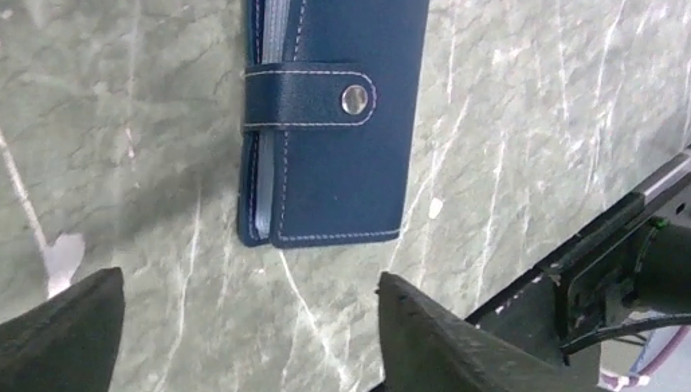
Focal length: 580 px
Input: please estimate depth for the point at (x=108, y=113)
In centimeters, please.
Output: about 17.4 centimetres
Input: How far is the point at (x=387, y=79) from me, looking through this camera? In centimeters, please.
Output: about 21.4 centimetres
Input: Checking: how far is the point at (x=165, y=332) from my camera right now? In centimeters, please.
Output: about 20.1 centimetres
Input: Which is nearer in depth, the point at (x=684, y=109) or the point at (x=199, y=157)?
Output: the point at (x=199, y=157)
